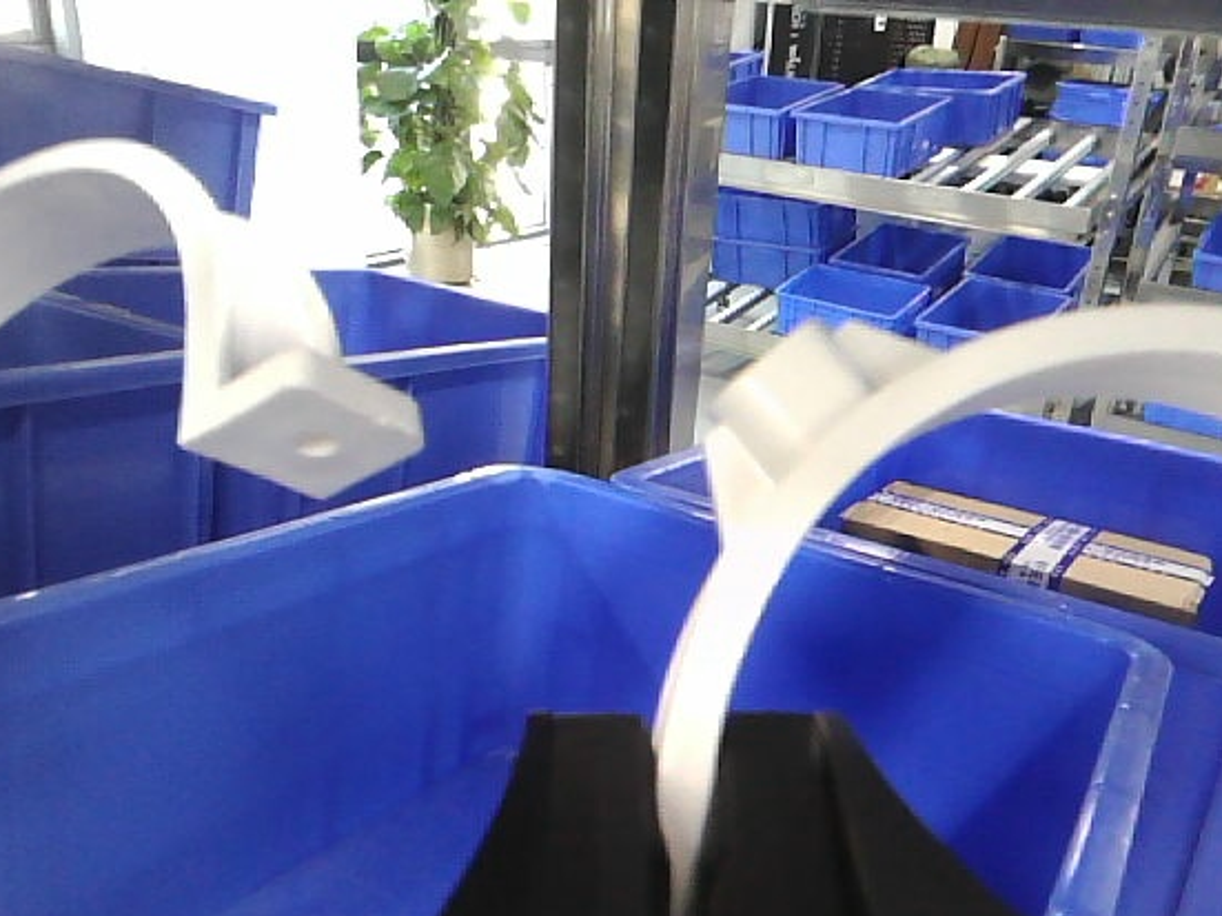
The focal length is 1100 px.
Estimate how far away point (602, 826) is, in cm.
9.6
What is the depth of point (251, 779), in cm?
44.2
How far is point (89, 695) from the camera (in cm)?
36.9
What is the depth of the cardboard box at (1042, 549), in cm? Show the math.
Physical size ≈ 25.7 cm
Edges: (858, 501), (1205, 592)
Size in the image = √((1205 - 858)² + (592 - 501)²) = 359 px
Depth = focal length · physical size / size in the image = 1100 · 25.7 / 359 = 78.7 cm
